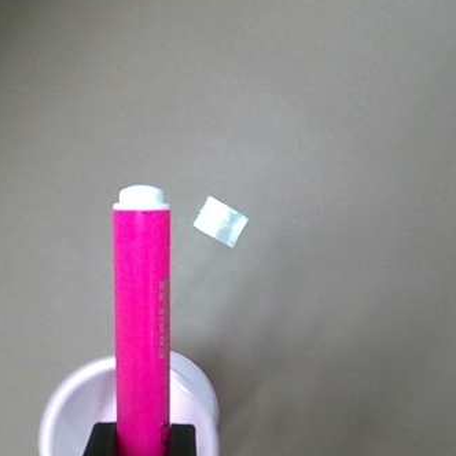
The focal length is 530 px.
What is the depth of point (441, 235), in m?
0.35
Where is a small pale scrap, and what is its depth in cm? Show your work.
Location: (221, 221)
Opposite edges: (201, 211), (241, 233)
Apparent size = √((241 - 201)² + (233 - 211)²) = 46 px
Actual size ≈ 3.1 cm
Distance = focal length · actual size / apparent size = 530 · 3.1 / 46 = 35.7 cm
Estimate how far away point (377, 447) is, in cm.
34.5
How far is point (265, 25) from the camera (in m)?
0.38
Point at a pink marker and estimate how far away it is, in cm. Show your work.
Location: (142, 228)
Opposite edges: (117, 381), (168, 381)
Apparent size = 168 - 117 = 51 px
Actual size ≈ 1.3 cm
Distance = focal length · actual size / apparent size = 530 · 1.3 / 51 = 13.5 cm
